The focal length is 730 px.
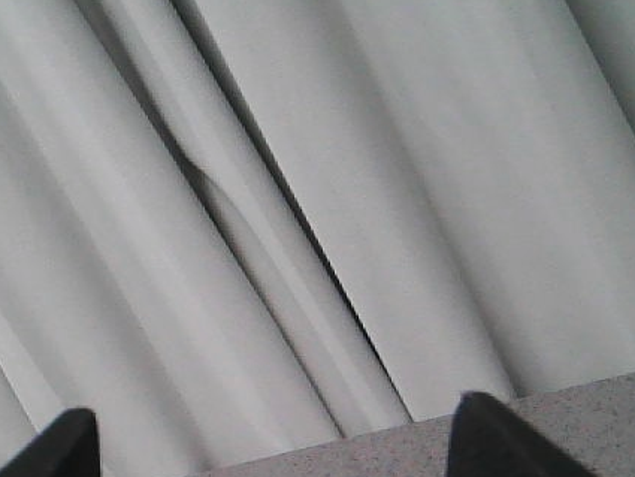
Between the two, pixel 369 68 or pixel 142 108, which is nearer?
pixel 369 68

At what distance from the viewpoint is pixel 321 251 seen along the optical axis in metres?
0.660

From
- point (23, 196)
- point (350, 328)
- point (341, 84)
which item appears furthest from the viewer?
point (23, 196)

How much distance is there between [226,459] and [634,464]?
42.4 cm

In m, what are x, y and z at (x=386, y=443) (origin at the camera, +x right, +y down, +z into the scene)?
(0.062, 0.184, 0.661)

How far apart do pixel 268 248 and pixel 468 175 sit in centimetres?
18.6

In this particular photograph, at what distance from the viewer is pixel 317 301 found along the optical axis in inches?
25.85

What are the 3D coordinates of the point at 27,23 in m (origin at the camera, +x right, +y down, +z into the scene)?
(-0.264, -0.196, 0.661)

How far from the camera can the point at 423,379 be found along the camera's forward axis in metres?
0.653

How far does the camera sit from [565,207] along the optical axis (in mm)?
571

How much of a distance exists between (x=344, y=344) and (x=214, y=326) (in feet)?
0.435

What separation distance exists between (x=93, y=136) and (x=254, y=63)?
0.180 metres

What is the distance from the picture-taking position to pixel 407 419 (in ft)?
2.228

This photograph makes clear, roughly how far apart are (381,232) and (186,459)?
0.360m

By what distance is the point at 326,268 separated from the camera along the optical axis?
65.9 centimetres

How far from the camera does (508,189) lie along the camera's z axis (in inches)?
23.69

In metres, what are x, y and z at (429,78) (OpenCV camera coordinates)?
(0.090, -0.129, 0.603)

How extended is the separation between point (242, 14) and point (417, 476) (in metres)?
0.397

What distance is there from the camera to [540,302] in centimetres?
62.7

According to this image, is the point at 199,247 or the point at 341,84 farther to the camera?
the point at 199,247

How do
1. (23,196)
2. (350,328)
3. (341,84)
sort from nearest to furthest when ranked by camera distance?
1. (341,84)
2. (350,328)
3. (23,196)

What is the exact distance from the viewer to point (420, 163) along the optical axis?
62.9cm

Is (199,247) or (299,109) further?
(199,247)
